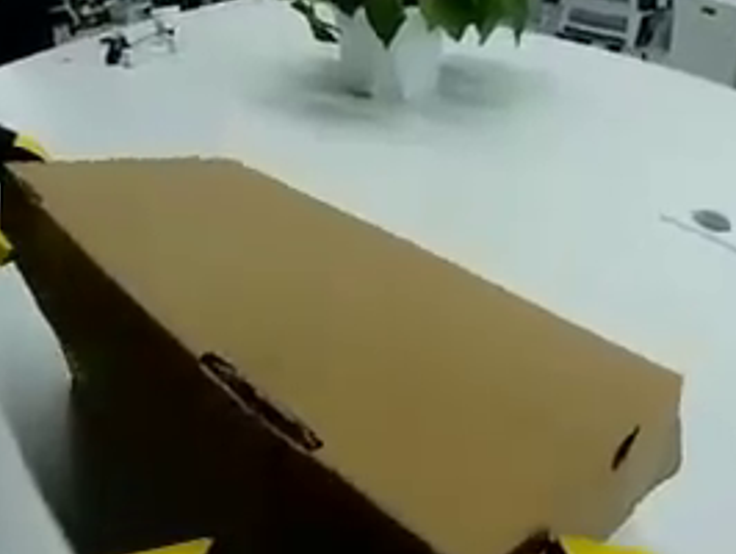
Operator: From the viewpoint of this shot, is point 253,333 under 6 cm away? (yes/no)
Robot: no
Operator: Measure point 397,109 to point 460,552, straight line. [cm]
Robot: 67.9 cm
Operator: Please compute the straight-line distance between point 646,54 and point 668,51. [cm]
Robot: 24.4 cm
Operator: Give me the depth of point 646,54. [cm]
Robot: 294.9 cm
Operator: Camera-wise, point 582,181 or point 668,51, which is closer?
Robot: point 582,181
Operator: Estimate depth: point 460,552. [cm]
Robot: 9.4 cm
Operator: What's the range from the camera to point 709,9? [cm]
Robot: 239.8 cm
